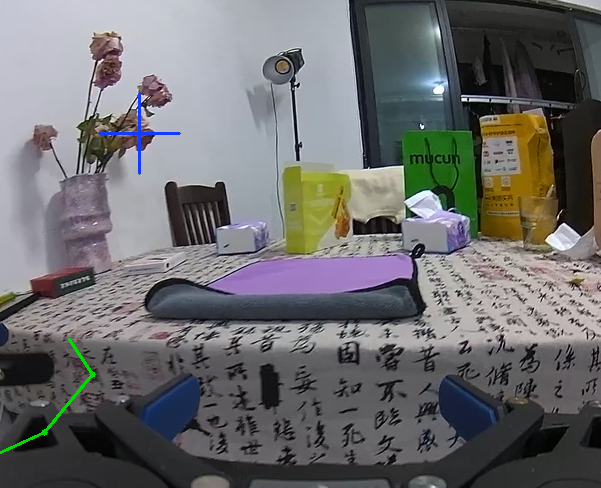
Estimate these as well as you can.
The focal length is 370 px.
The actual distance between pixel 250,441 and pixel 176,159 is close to 1.27 m.
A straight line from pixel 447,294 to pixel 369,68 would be 2.29 m long.
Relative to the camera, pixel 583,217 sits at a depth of 0.64 m.
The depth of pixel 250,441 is 0.30 m.
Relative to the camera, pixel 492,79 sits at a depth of 3.00 m.
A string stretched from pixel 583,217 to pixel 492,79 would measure 3.08 m.
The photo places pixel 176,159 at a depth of 1.37 m.
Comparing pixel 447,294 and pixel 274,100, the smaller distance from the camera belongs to pixel 447,294.
